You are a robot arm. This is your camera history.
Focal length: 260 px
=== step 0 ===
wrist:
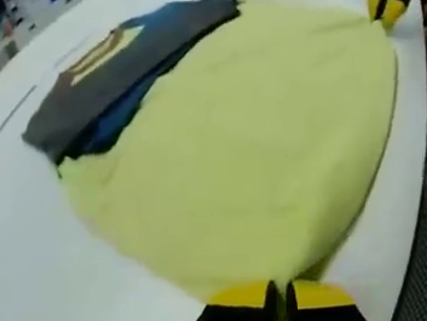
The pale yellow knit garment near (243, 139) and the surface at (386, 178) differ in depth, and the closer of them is the surface at (386, 178).
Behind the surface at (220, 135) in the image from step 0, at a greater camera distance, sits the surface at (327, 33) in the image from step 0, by 5.9 centimetres.
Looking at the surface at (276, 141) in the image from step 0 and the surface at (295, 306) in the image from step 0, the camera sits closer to the surface at (295, 306) in the image from step 0.
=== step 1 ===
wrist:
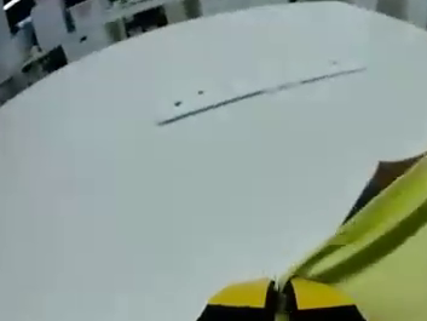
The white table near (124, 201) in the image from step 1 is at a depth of 21.2 centimetres.
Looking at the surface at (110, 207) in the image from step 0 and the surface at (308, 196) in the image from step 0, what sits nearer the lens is the surface at (308, 196) in the image from step 0.
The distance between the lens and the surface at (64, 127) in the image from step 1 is 36.4 centimetres.
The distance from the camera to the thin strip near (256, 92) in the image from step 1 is 30.0 centimetres.
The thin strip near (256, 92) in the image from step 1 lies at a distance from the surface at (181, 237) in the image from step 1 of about 19.9 centimetres.
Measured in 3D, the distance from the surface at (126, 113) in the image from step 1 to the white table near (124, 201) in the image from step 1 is 16.3 centimetres.
